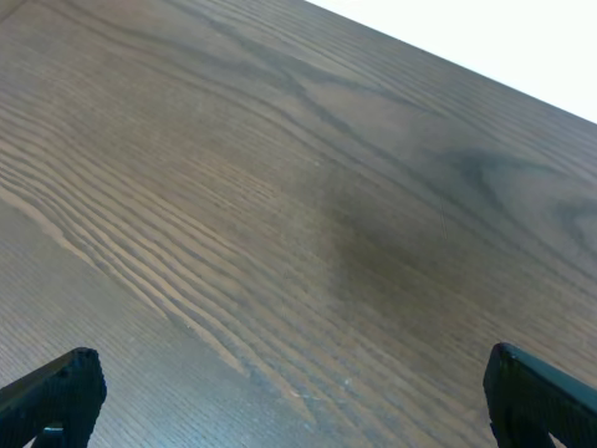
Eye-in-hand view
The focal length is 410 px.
Give the 3D distance separating point x=529, y=383 and point x=315, y=113. In centimeters, please. Number only.
34.2
What's the z-distance of point x=529, y=383 from the camera, in centimeters? Number only.
7.5
In this photo, does point x=315, y=113 lie less than 20 cm from the point the shot was taken from? (Y/N)
N.
Estimate the camera's range to point x=572, y=46. In centimeters, please. Number only.
32.3
is point x=243, y=278 closer than 61 cm to the camera
(Y/N)
Y.
